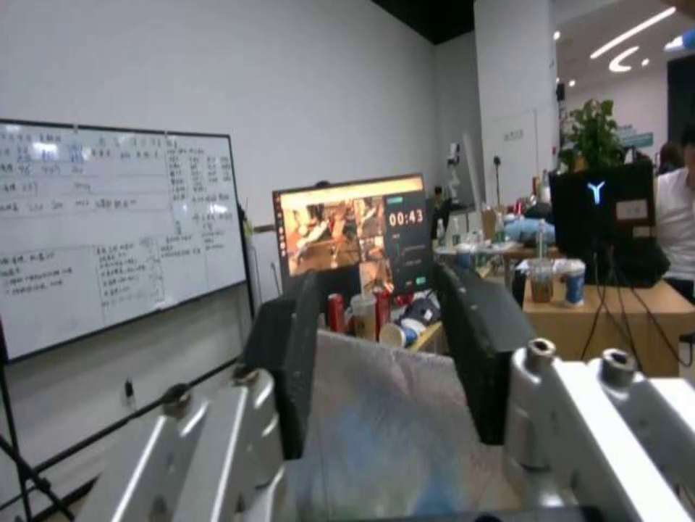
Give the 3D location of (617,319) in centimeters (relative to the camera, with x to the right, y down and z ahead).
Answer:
(92.3, 13.7, 118.5)

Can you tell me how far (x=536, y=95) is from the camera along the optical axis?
4773 millimetres

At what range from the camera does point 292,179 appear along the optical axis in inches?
133.94

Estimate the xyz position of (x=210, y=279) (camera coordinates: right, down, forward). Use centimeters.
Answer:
(-99.7, 7.8, 259.4)

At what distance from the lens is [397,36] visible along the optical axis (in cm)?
516.0

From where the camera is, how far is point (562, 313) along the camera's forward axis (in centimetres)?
125.1

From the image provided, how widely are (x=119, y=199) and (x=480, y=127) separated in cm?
526.9

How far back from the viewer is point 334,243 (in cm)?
132.8

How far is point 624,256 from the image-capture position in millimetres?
1358

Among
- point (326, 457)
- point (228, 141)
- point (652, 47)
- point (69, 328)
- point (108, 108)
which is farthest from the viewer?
point (652, 47)

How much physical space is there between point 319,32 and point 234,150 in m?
1.590

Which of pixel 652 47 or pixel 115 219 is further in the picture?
pixel 652 47

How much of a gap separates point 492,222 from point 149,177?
226.0cm

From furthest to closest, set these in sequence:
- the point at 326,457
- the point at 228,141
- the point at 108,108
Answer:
the point at 228,141 > the point at 108,108 > the point at 326,457

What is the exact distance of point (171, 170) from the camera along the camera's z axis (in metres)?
2.347

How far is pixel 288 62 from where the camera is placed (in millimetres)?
3390

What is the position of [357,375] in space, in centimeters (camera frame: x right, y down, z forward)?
(1.3, 9.2, 39.6)

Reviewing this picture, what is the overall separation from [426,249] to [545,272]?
1.468 feet

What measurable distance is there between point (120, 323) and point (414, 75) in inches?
196.27

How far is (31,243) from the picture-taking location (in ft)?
5.775

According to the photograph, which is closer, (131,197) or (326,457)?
(326,457)

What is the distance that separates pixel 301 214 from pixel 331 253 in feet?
0.503

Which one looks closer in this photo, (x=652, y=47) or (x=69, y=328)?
(x=69, y=328)
